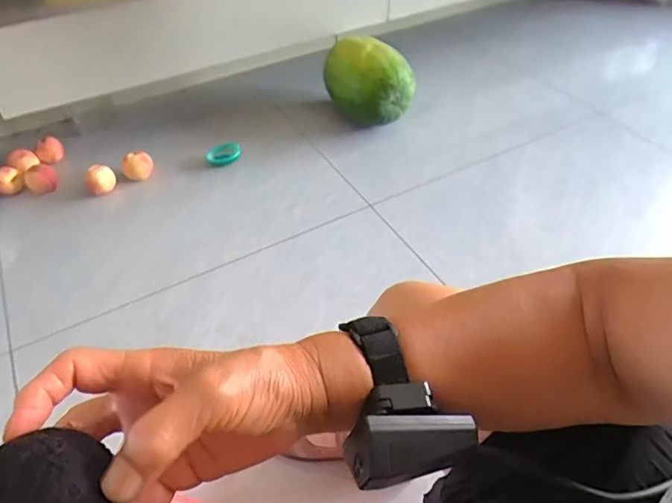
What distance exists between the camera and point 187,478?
0.27 meters

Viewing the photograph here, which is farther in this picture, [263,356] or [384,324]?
[384,324]

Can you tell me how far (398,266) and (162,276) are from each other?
518mm

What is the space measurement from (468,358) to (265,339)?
666mm

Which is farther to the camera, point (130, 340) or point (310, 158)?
point (310, 158)

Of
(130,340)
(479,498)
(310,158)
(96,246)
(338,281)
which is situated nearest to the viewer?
(479,498)

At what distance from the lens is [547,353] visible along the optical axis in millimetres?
299

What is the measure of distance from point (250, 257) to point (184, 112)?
0.68 metres

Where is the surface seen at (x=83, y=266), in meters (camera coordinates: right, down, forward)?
(-0.558, 0.034, 1.080)

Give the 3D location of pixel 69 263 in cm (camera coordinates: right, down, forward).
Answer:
(-59.1, 2.6, 108.4)

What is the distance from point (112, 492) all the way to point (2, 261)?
1084 millimetres

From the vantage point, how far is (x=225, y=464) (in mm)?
273

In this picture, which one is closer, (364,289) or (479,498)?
(479,498)

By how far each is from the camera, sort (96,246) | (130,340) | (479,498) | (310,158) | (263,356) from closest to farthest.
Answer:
(263,356)
(479,498)
(130,340)
(96,246)
(310,158)

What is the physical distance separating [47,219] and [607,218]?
146.0 cm

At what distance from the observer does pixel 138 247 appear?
111.0cm

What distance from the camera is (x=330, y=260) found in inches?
40.29

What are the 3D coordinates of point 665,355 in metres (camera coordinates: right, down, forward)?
(0.178, 0.056, 0.263)

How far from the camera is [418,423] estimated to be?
0.846 feet

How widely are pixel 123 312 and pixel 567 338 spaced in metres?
0.88

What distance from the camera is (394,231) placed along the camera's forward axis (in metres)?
1.13

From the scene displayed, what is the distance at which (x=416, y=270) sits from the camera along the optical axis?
41.80 inches

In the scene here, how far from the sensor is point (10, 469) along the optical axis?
0.20m
